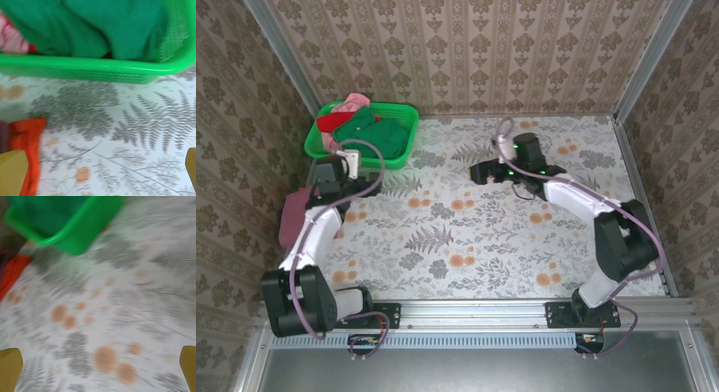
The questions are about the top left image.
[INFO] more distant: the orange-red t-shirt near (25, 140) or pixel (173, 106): pixel (173, 106)
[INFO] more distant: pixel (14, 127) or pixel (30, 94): pixel (30, 94)
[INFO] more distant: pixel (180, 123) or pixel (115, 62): pixel (180, 123)
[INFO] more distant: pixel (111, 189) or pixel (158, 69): pixel (111, 189)
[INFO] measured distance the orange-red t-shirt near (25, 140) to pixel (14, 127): 0.028 metres
